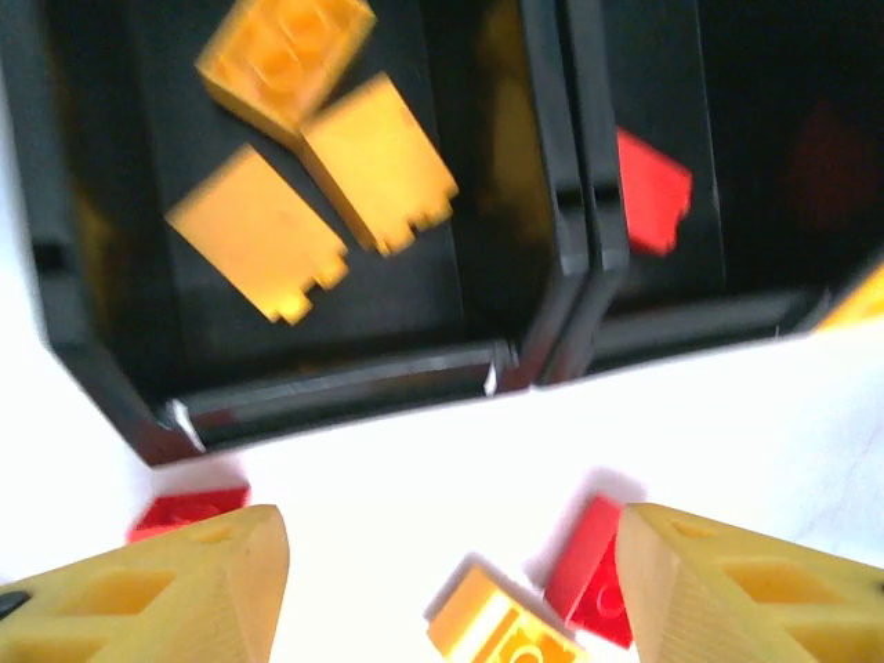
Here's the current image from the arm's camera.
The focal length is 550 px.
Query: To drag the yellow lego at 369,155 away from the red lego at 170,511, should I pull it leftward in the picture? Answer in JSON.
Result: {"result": "no"}
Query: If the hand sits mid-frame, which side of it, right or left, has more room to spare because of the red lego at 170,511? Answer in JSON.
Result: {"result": "right"}
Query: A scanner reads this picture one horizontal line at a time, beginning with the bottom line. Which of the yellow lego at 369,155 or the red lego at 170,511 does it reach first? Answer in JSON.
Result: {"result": "the red lego"}
